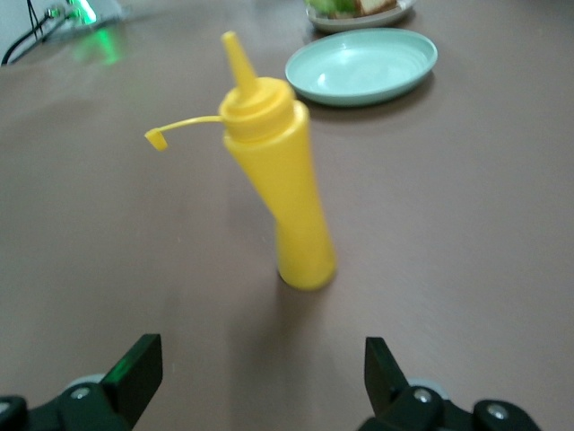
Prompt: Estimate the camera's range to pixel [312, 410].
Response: 20.2 centimetres.

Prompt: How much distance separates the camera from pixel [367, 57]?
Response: 50.5 centimetres.

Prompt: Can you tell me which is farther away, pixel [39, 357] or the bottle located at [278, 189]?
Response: Pixel [39, 357].

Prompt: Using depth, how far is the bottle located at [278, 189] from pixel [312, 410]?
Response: 13.1 centimetres.

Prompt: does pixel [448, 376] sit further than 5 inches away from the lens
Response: Yes.

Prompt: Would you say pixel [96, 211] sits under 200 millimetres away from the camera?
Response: No.

